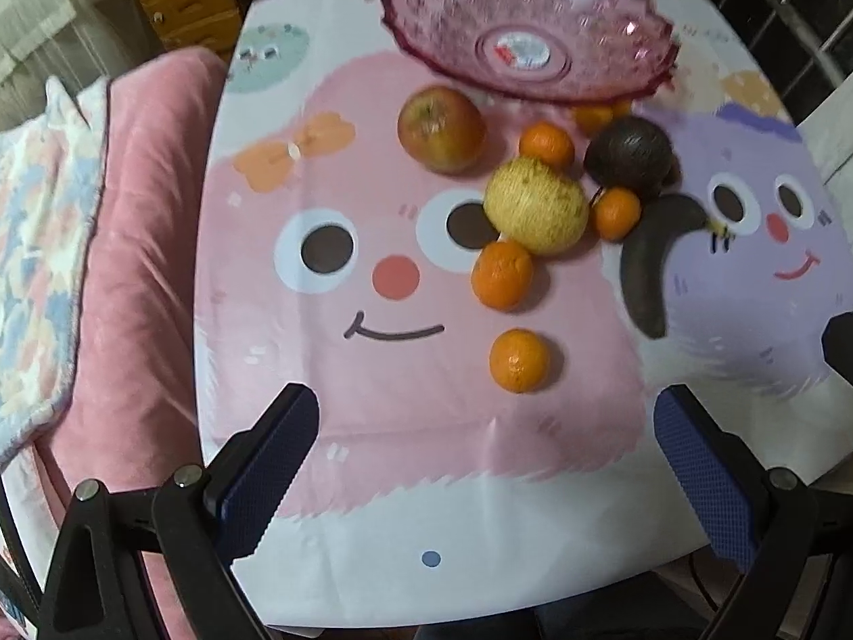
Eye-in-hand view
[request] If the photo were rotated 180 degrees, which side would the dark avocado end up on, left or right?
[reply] left
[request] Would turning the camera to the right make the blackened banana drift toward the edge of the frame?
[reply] no
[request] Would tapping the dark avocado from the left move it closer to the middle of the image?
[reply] no
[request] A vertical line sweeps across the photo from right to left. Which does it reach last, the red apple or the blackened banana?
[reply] the red apple
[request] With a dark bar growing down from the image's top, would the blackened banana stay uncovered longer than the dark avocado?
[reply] yes
